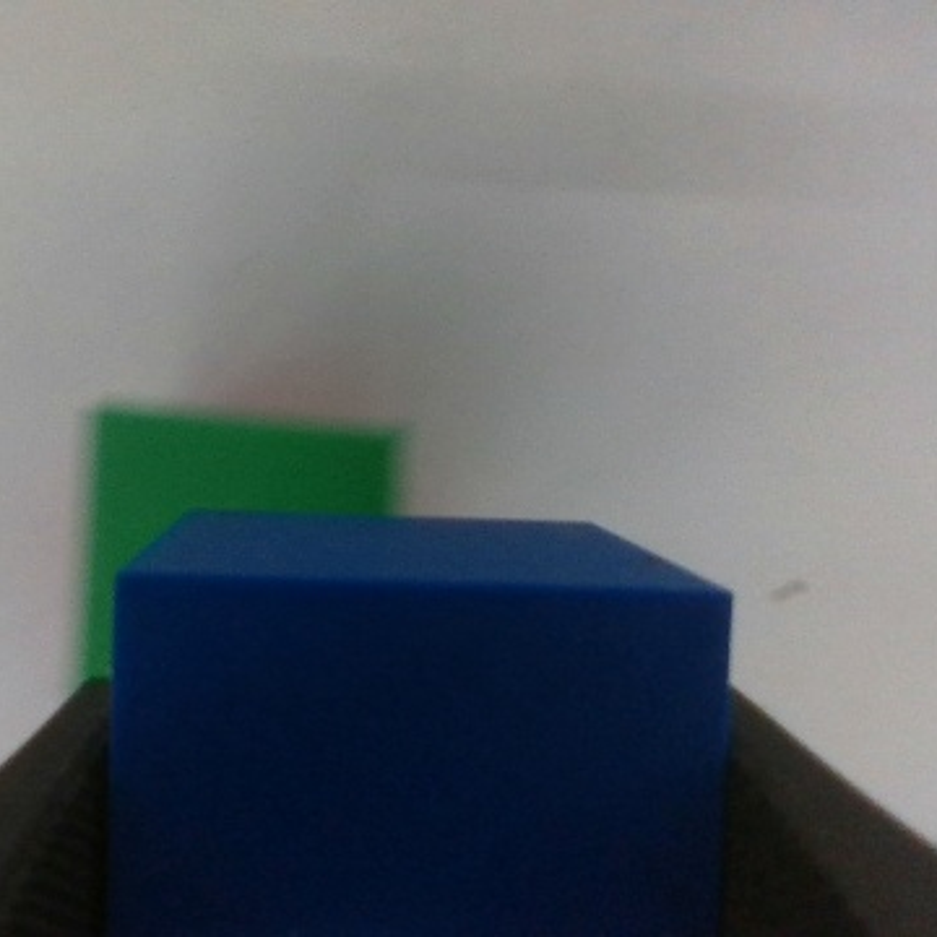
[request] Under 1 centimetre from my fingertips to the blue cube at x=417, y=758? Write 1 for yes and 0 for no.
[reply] 0
